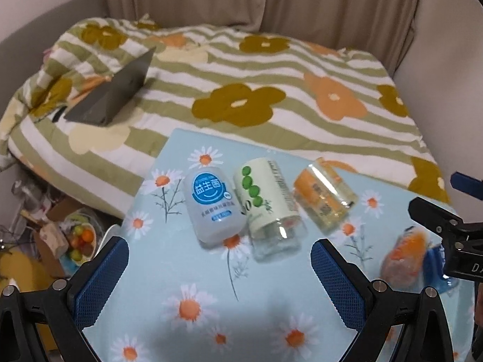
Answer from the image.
Input: How wide is the blue label from the gripper's point of view? Measure in inches. Reply in plain English.
Output: The blue label: about 1.5 inches.
Input: I'd like to know the width of the pale green cup. Measure in inches. Reply in plain English.
Output: Best guess: 2.3 inches.
Input: The flowered striped quilt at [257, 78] or the daisy cloth: which one is nearer the camera? Reply in plain English.
Output: Pretty sure it's the daisy cloth.
Input: What's the straight distance from the open laptop at [113, 95] over to the blue label at [208, 187]? Measure in inches. Reply in plain English.
Output: The distance is about 21.1 inches.
Input: What distance is the open laptop from the camera at? Measure in inches. Reply in plain English.
Output: About 22.8 inches.
